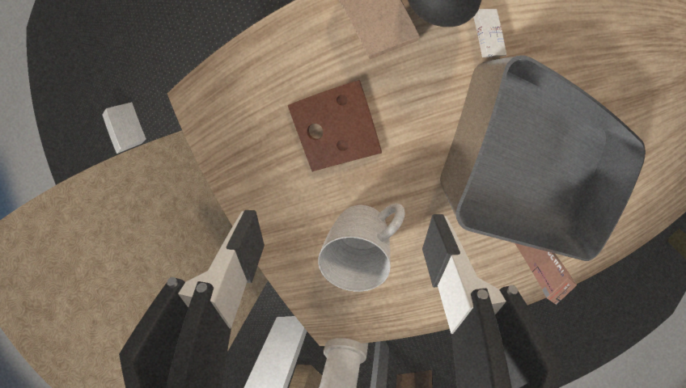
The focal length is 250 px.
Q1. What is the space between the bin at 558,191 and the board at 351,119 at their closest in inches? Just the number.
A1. 2.9

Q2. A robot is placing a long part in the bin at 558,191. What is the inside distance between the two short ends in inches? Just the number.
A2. 9.1

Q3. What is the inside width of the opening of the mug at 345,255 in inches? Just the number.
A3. 2.9

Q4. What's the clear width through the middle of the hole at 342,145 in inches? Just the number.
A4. 0.5

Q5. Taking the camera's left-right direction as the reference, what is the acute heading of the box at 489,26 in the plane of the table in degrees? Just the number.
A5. 77

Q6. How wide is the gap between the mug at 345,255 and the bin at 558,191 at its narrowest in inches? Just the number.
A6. 1.9

